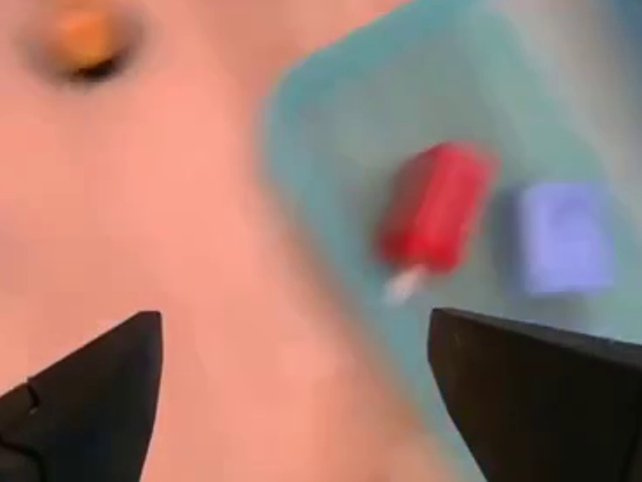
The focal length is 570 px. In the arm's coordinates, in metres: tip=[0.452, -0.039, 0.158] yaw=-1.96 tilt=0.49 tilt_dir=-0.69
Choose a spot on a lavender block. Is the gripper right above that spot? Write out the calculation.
Lavender block: pixel (560, 234)
Where the gripper would land: (216, 316)
Error right in the image ≈ 0.169 m
Error up in the image ≈ 0.039 m
Image right, in the arm's axes = (cos(yaw), sin(yaw)) = (cos(-1.96), sin(-1.96)) = (-0.379, -0.925)
Image up, in the arm's axes = (-sin(yaw), cos(yaw)) = (0.925, -0.379)
Move = error right × image right + error up × image up = 0.169 × (-0.379, -0.925) + 0.039 × (0.925, -0.379) = (-0.028, -0.171) m
Target = tip + move = (0.452, -0.039) + (-0.028, -0.171) = (0.424, -0.210) m
Distance to move = √((-0.028)² + (-0.171)²) = 0.173 m
Lined up (within 0.02 m)? 0.173 ≥ 0.02, so no
